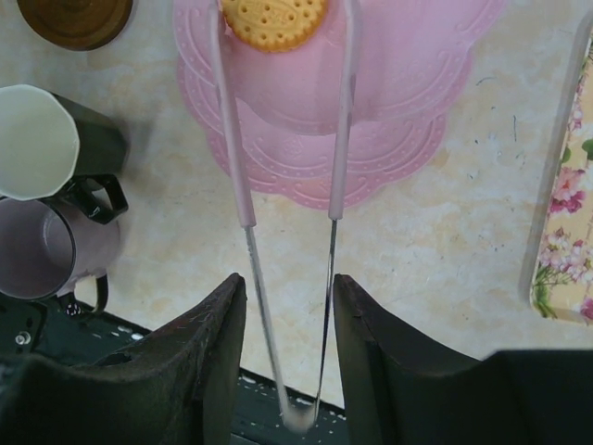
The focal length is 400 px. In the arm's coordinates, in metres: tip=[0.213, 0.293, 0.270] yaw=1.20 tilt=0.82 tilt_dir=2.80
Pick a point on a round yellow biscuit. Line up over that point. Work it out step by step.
Round yellow biscuit: pixel (273, 23)
Going straight down, the gripper lands at: (305, 233)
Error right in the image ≈ -0.011 m
Error up in the image ≈ 0.107 m
Image right, in the arm's axes = (cos(yaw), sin(yaw)) = (cos(1.20), sin(1.20)) = (0.362, 0.932)
Image up, in the arm's axes = (-sin(yaw), cos(yaw)) = (-0.932, 0.362)
Move = error right · image right + error up · image up = -0.011 · (0.362, 0.932) + 0.107 · (-0.932, 0.362) = (-0.104, 0.028) m
Goal = tip + move = (0.213, 0.293) + (-0.104, 0.028) = (0.109, 0.321) m
Distance to move = √((-0.104)² + 0.028²) = 0.108 m
Lined up before moving (within 0.02 m)? 0.108 ≥ 0.02, so no
